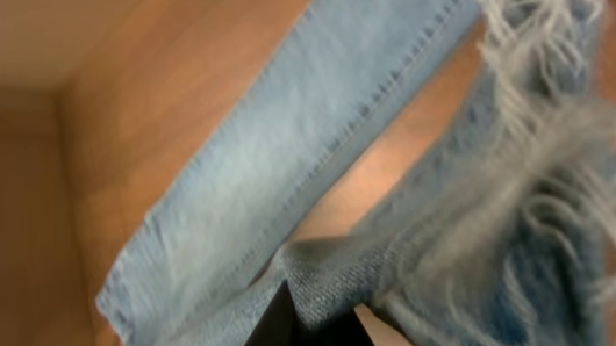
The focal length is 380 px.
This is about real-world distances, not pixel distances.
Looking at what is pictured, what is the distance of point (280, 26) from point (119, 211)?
0.521 meters

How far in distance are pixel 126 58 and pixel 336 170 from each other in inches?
19.07

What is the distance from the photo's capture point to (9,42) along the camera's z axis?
0.646 metres

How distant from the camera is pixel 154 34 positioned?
596 millimetres

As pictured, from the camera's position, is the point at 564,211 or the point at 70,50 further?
the point at 70,50

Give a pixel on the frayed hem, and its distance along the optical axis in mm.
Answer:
[521,101], 281 mm

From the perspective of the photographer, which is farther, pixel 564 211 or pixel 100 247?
pixel 100 247

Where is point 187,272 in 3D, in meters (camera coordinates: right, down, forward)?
(-0.191, 0.158, 0.605)

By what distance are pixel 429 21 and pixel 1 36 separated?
702mm

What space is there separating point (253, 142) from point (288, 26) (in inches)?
5.78

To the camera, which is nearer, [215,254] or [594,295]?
[594,295]

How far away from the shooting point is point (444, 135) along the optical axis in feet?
1.064

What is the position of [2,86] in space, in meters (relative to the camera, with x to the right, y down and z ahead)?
(-0.674, -0.191, 0.817)

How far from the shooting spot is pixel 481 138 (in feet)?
0.988

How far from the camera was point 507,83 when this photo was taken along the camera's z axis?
0.287 meters

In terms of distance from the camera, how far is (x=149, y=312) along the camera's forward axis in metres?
0.699

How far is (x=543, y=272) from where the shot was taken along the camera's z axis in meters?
0.273

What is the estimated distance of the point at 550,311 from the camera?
0.270m
